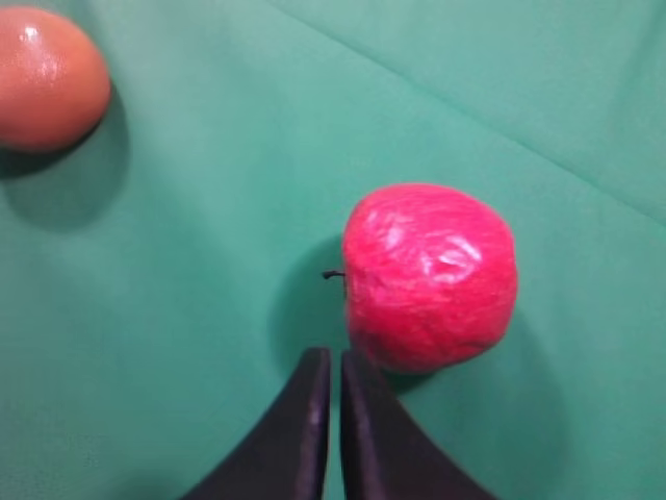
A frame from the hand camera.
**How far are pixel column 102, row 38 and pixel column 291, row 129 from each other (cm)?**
13.2

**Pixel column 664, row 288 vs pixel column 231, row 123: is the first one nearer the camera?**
yes

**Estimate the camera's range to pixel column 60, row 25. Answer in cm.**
26.0

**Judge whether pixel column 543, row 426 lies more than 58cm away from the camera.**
no

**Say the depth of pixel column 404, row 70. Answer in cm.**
28.7

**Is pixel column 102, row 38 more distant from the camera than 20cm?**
yes

